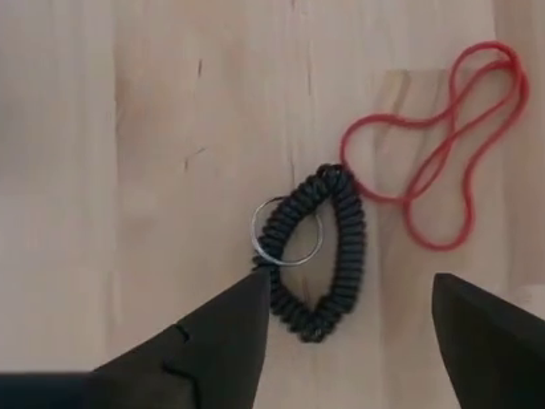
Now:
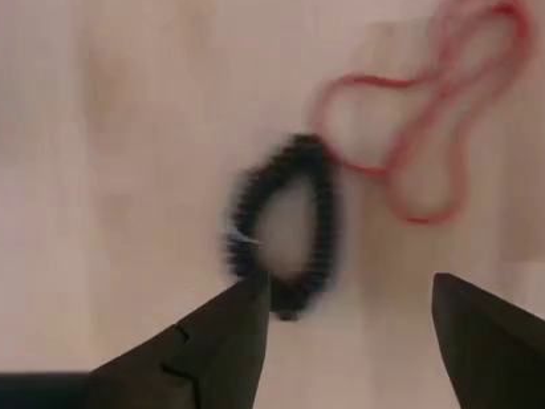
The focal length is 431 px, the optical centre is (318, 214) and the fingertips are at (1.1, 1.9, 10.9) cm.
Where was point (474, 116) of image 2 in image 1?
[481, 154]
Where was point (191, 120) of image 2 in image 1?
[222, 149]
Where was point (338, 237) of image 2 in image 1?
[361, 262]
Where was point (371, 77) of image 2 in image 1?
[391, 117]
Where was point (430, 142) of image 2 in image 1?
[444, 176]
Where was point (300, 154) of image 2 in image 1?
[327, 182]
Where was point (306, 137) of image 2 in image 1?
[333, 166]
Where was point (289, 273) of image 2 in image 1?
[313, 295]
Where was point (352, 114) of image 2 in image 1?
[372, 150]
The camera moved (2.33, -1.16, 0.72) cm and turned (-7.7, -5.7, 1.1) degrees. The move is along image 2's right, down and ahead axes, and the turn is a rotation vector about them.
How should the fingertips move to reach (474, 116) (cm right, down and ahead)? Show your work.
In image 1: (481, 154)
Lens distortion: small
Without the rotation = (481, 154) rotated by (7.7, 5.7, -1.1) degrees = (536, 85)
Shift in x = 536 − 474 = 62 px
Pixels from centre = 536 − 318 = 218 px
Depth = (focal length × move right − pixels from centre × move ahead) ÷ shift = (431 × 2.33 − 218 × 0.72) ÷ 62 = (1004.23 − 156.96) ÷ 62 = 847.27 ÷ 62 = 13.7 cm
Right of the camera = (x − centre x) × depth ÷ focal length = (474 − 318) × 13.7 ÷ 431 = 5.0 cm
Down from the camera = (y − centre y) × depth ÷ focal length = (116 − 214) × 13.7 ÷ 431 = -3.1 cm
From the fingertips = (right, down, depth) − fingertips = (5.0, -3.1, 13.7) − (1.1, 1.9, 10.9) = (3.9, -5.0, 2.8) cm
Between the fingers? no
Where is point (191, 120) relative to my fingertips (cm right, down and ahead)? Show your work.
In image 1: (222, 149)
Lens distortion: small
Without the rotation = (222, 149) rotated by (7.7, 5.7, -1.1) degrees = (262, 91)
Shift in x = 262 − 191 = 71 px
Pixels from centre = 262 − 318 = -56 px
Depth = (focal length × move right − pixels from centre × move ahead) ÷ shift = (431 × 2.33 − (-56) × 0.72) ÷ 71 = (1004.23 − (-40.32)) ÷ 71 = 1044.55 ÷ 71 = 14.7 cm
Right of the camera = (x − centre x) × depth ÷ focal length = (191 − 318) × 14.7 ÷ 431 = -4.3 cm
Down from the camera = (y − centre y) × depth ÷ focal length = (120 − 214) × 14.7 ÷ 431 = -3.2 cm
From the fingertips = (right, down, depth) − fingertips = (-4.3, -3.2, 14.7) − (1.1, 1.9, 10.9) = (-5.4, -5.1, 3.8) cm
Between the fingers? no
